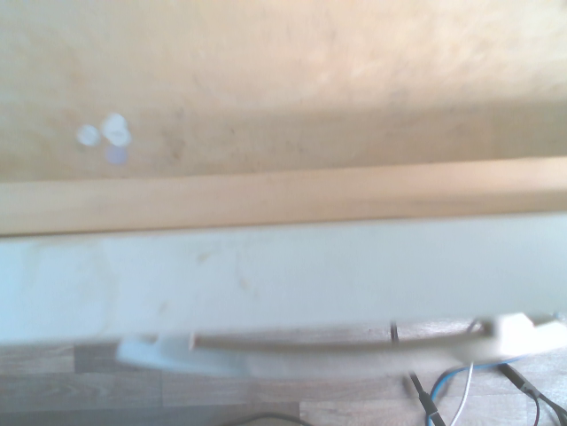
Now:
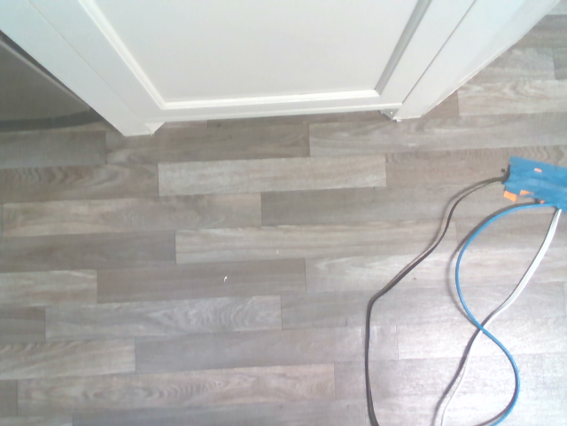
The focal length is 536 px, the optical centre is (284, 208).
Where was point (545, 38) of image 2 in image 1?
out of view
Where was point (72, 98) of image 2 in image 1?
out of view
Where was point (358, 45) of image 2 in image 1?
out of view
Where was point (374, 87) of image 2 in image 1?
out of view
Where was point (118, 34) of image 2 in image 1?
out of view
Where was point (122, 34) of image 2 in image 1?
out of view
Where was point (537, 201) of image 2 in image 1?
out of view
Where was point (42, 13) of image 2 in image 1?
out of view
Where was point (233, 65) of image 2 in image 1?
out of view
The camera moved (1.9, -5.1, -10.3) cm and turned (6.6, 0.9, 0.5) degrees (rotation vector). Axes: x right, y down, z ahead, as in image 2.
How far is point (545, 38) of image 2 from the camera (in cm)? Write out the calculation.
In image 1: out of view, so can't triangulate
Depth by eye ≈ 112.2 cm
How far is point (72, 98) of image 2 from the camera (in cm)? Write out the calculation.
In image 1: out of view, so can't triangulate
Depth by eye ≈ 90.8 cm
